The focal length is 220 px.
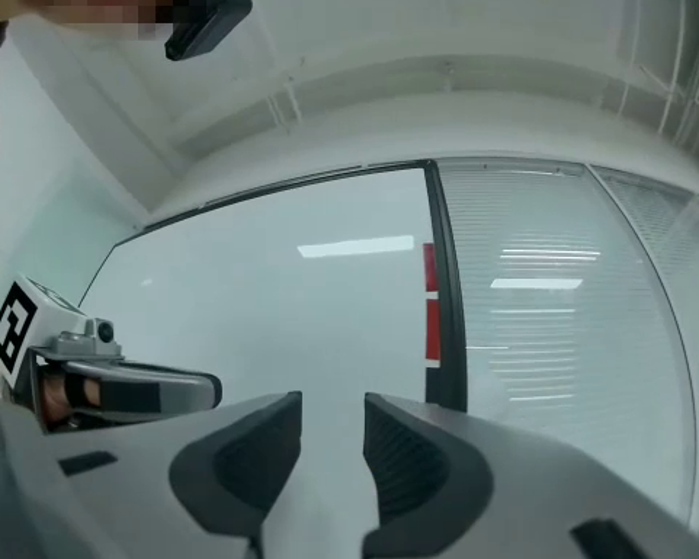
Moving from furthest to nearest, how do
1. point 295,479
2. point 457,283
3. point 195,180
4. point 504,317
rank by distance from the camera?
point 195,180
point 504,317
point 457,283
point 295,479

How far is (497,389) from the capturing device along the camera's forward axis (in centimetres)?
46.2

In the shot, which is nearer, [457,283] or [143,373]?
[143,373]

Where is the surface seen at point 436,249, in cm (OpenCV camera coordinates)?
(9.0, -3.1, 21.9)

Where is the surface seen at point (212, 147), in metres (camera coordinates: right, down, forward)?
(-1.503, -1.512, 1.984)

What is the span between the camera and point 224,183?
1361mm

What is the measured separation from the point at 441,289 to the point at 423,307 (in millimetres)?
23

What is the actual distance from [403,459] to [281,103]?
2245 millimetres

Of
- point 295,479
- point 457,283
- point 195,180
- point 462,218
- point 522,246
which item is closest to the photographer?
point 295,479

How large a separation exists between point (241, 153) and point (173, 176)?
118.6cm

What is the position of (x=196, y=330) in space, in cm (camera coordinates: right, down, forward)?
(-19.8, 6.6, 24.2)

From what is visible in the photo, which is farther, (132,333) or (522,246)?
(522,246)

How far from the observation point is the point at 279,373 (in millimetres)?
186

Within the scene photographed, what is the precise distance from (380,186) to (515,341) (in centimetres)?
54.8

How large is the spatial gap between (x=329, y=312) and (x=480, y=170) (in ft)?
3.528

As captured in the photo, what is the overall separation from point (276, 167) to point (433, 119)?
3.446 ft

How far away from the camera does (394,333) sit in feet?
0.601

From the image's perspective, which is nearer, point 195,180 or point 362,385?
point 362,385

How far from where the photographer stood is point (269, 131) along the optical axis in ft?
5.898

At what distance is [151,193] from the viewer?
1.739 metres

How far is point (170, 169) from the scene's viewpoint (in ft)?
6.394

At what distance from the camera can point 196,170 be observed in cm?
184.0

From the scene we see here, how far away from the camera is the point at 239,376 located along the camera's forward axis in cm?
19.3
